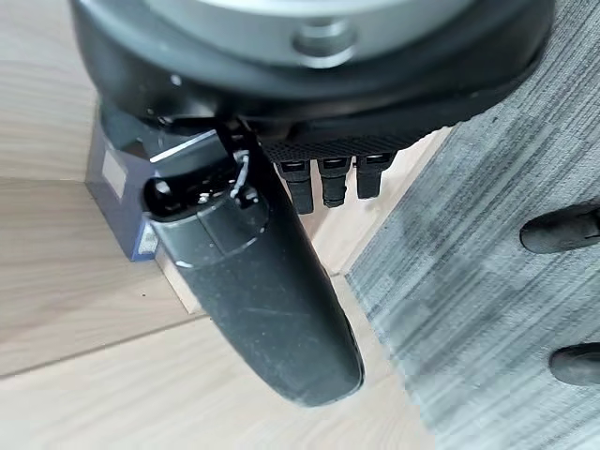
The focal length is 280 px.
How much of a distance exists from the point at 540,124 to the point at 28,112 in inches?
32.98

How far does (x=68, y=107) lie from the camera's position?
442 millimetres

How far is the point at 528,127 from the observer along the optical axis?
52.0cm

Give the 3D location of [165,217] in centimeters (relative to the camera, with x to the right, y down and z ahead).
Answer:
(-2.4, -0.3, 5.1)

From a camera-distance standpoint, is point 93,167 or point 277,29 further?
point 93,167

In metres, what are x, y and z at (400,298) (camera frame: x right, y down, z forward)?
(0.247, 0.159, 0.687)

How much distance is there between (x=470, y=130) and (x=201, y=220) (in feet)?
2.197

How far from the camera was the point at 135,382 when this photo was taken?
1.006ft

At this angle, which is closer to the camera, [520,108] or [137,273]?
[137,273]

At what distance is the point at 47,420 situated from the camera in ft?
0.817

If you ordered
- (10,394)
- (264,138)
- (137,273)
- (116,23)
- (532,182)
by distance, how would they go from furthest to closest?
(532,182), (137,273), (10,394), (264,138), (116,23)

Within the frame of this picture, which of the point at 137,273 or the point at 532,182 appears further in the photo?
the point at 532,182

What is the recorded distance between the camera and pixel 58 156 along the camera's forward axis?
46.7cm

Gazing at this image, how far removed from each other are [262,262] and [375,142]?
47 millimetres

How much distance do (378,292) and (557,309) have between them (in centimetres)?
34.0

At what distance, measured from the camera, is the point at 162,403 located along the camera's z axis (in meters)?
0.312

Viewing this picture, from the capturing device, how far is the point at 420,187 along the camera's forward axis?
638mm

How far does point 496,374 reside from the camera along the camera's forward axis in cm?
59.1

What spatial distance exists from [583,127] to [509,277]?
11.24 inches

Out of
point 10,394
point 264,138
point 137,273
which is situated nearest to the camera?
point 264,138

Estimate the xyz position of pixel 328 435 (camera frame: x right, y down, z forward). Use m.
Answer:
(0.044, 0.302, 0.422)

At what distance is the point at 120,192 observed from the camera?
1.376 feet

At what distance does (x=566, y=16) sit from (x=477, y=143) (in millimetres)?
238
